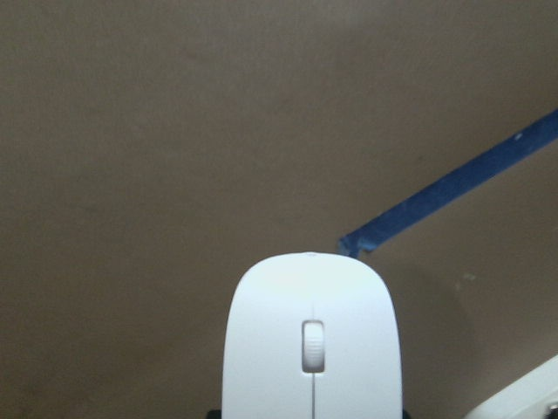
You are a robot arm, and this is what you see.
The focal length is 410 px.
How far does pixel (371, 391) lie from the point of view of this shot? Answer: Its depth is about 4.9 inches.
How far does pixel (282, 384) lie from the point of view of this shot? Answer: Its depth is about 4.9 inches.
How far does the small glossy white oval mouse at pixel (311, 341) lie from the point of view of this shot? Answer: Its depth is about 5.0 inches.
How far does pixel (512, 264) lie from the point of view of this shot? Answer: Its depth is about 6.2 inches.
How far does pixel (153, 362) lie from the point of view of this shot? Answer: Its depth is about 6.2 inches.
